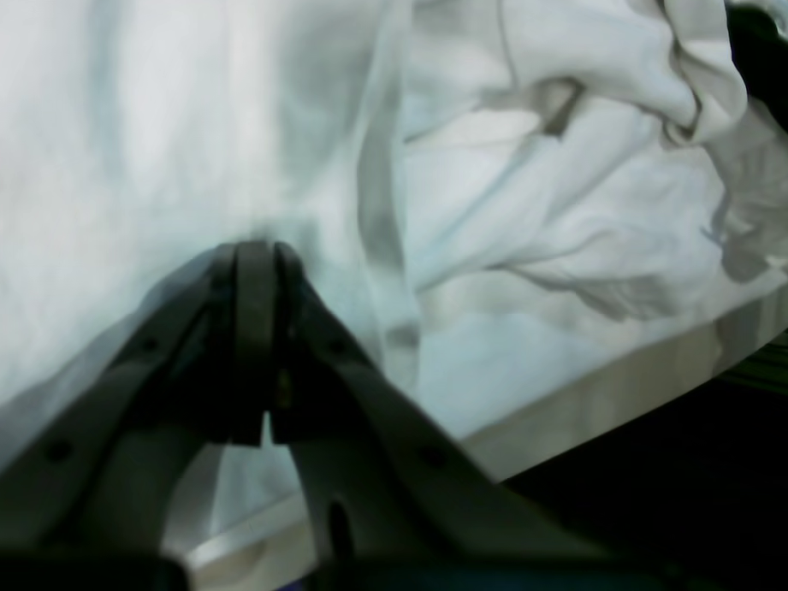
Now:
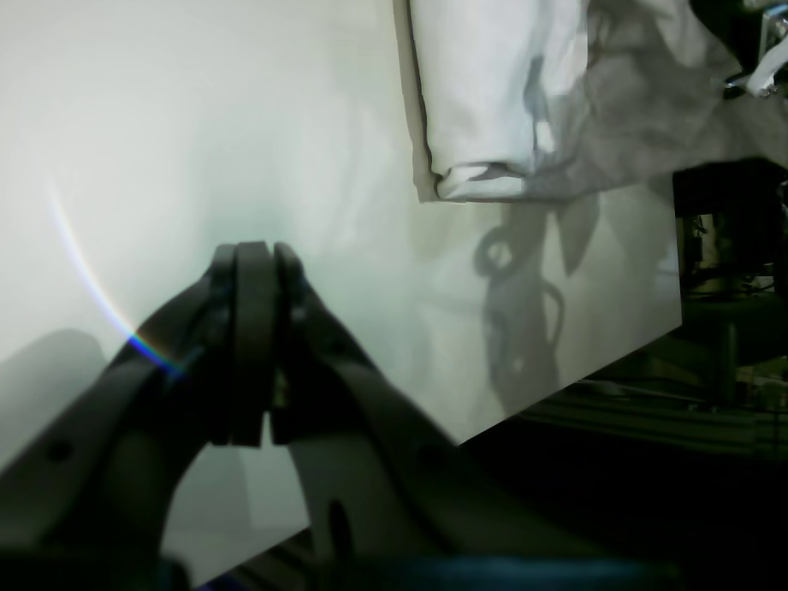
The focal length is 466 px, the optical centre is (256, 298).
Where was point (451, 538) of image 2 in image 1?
on the gripper
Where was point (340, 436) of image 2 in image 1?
on the gripper
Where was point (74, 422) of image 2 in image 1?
on the gripper
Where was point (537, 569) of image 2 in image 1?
on the gripper
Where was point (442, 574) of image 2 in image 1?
on the gripper
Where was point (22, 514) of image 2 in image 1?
on the gripper
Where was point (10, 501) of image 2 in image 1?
on the gripper
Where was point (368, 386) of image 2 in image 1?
on the gripper
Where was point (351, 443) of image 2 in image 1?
on the gripper
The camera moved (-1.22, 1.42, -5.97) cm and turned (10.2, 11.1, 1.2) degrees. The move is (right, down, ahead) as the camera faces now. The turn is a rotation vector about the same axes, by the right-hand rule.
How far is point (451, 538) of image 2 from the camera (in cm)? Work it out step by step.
Same point in image 1: it moves with the camera, so can't triangulate
Depth by eye ≈ 5.2 cm
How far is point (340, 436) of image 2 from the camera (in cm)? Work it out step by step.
Same point in image 1: it moves with the camera, so can't triangulate
Depth by eye ≈ 7.6 cm
